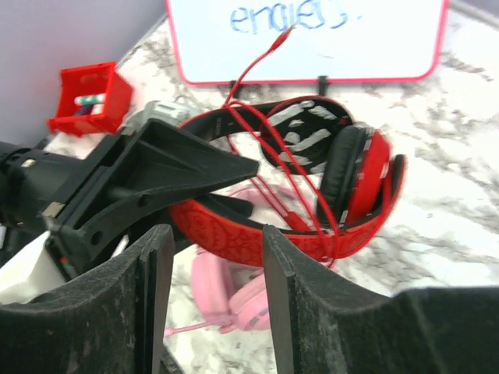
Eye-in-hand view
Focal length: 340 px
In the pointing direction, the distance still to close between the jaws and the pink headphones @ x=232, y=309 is 8 cm.
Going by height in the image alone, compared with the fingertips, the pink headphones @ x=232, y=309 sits lower.
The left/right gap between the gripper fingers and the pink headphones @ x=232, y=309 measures 1 cm to the right.
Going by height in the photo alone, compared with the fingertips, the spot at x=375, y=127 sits higher.
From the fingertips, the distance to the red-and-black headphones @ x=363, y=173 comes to 12 cm.
